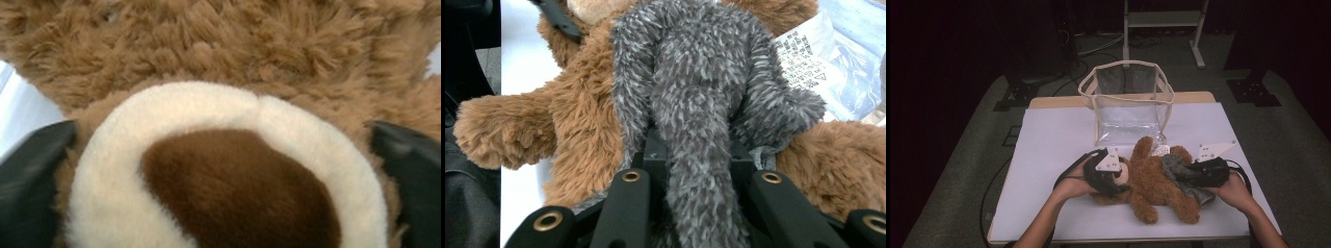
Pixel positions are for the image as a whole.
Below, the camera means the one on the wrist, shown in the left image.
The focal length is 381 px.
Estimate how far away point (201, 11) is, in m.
0.106
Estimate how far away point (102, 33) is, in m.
0.118
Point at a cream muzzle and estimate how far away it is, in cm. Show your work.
Position in the image: (110, 210)
Edge pixels: (74, 179), (385, 228)
Apparent span = √((385 − 74)² + (228 − 179)²) = 315 px
Physical span ≈ 5.9 cm
Depth = focal length × physical span ÷ apparent span = 381 × 5.9 ÷ 315 = 7.1 cm
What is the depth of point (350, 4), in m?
0.101
